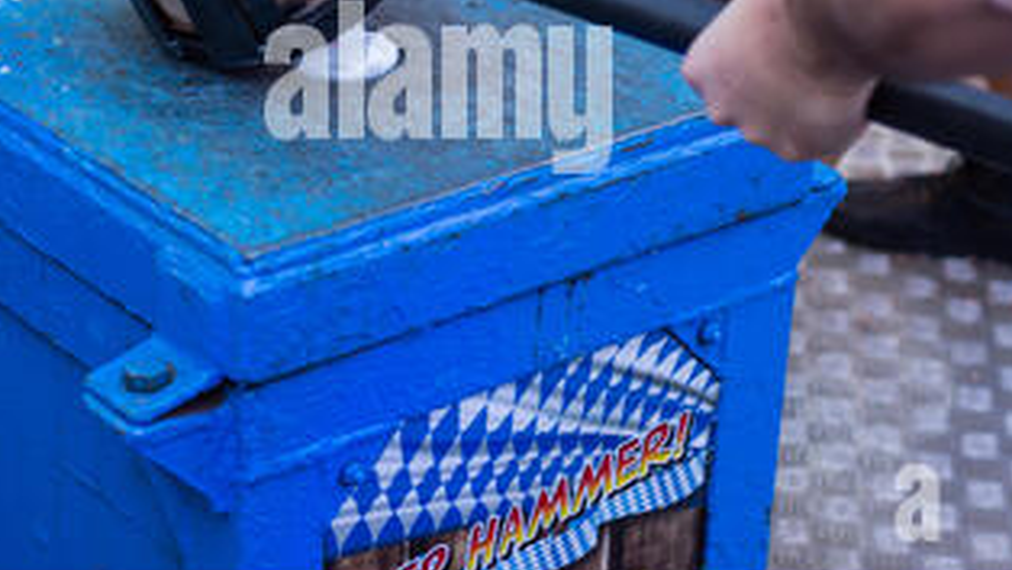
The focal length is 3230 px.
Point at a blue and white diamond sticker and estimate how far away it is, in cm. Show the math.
Location: (536, 465)
Opposite edges: (327, 549), (717, 394)
Size in pixels = sqrt((717 - 327)**2 + (549 - 394)**2) = 420 px
Physical size ~ 26.4 cm
Distance from the camera = focal length * physical size / size in pixels = 3230 * 26.4 / 420 = 203.0 cm
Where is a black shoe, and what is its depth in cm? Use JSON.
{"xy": [978, 220], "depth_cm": 313.5}
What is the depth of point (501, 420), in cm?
199.5
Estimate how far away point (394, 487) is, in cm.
196.4
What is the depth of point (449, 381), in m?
1.96
